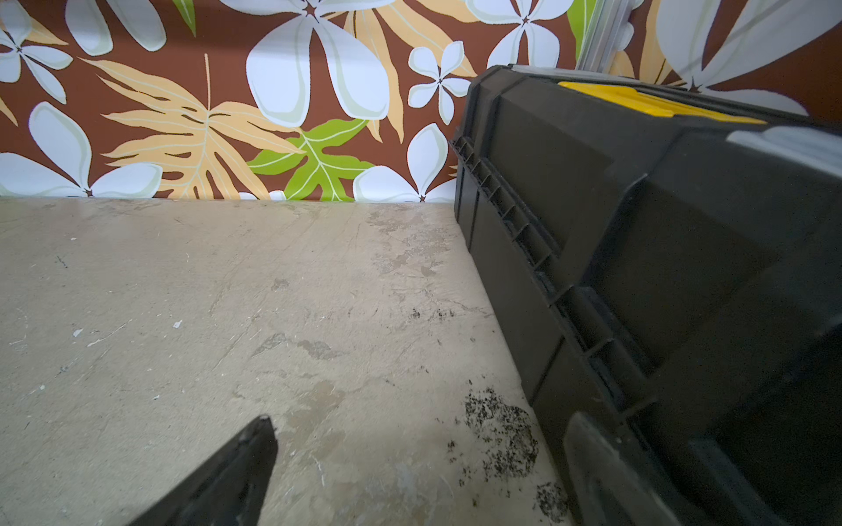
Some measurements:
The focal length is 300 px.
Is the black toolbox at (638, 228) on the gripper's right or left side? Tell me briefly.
Should be right.

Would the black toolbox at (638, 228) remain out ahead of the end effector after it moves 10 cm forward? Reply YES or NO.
NO.

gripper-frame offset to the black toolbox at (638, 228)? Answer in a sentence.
Move 9.0 cm to the right, 4.4 cm up and 5.4 cm forward.

